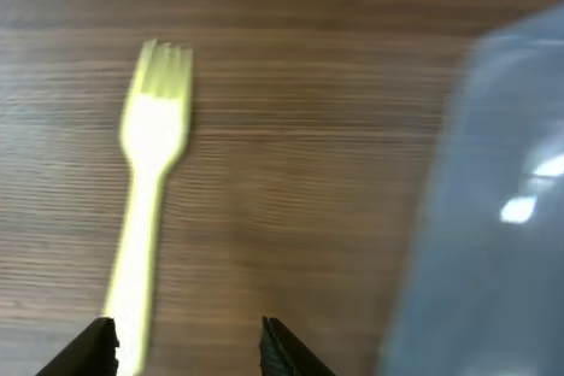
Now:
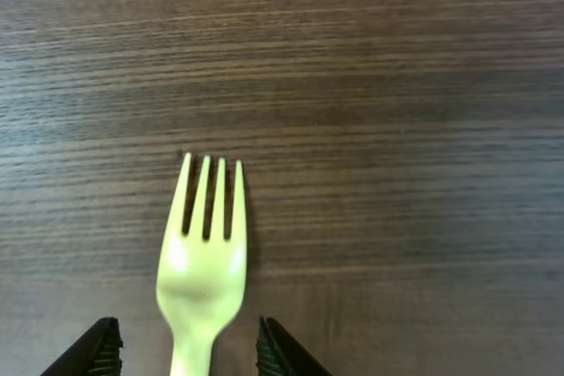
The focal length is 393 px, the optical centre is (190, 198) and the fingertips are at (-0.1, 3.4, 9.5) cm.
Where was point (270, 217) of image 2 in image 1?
[205, 92]
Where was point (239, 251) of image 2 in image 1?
[183, 113]
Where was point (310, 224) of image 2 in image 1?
[234, 98]
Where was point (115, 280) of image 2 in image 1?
[93, 131]
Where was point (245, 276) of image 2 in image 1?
[185, 128]
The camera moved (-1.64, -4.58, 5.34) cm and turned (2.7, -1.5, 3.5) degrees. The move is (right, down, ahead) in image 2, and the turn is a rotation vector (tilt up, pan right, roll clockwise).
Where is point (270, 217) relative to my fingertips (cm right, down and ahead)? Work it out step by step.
In image 1: (205, 92)
Lens distortion: small
Corrected for the turn = (205, 92) rotated by (-2.7, 1.5, -3.5) degrees = (209, 110)
Parallax in y = 110 - 217 = -107 px
Pixels from centre = 110 - 198 = -88 px
Depth = (focal length * move down - pixels from centre * move ahead) / parallax = (393 * (-4.58) - (-88) * 5.34) / (-107) = (-1799.94 - (-469.92)) / (-107) = -1330.02 / (-107) = 12.4 cm
Right of the camera = (x - centre x) * depth / focal length = (270 - 190) * 12.4 / 393 = 2.5 cm
Down from the camera = (y - centre y) * depth / focal length = (217 - 198) * 12.4 / 393 = 0.6 cm
Offset = (right, down, depth) - fingertips = (2.5, 0.6, 12.4) - (-0.1, 3.4, 9.5) = (2.6, -2.8, 2.9) cm
Between the fingers? no
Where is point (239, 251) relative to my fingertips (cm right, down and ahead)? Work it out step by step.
In image 1: (183, 113)
Lens distortion: small
Corrected for the turn = (183, 113) rotated by (-2.7, 1.5, -3.5) degrees = (189, 132)
Parallax in y = 132 - 251 = -119 px
Pixels from centre = 132 - 198 = -66 px
Depth = (focal length * move down - pixels from centre * move ahead) / parallax = (393 * (-4.58) - (-66) * 5.34) / (-119) = (-1799.94 - (-352.44)) / (-119) = -1447.5 / (-119) = 12.2 cm
Right of the camera = (x - centre x) * depth / focal length = (239 - 190) * 12.2 / 393 = 1.5 cm
Down from the camera = (y - centre y) * depth / focal length = (251 - 198) * 12.2 / 393 = 1.6 cm
Offset = (right, down, depth) - fingertips = (1.5, 1.6, 12.2) - (-0.1, 3.4, 9.5) = (1.6, -1.8, 2.7) cm
Between the fingers? no
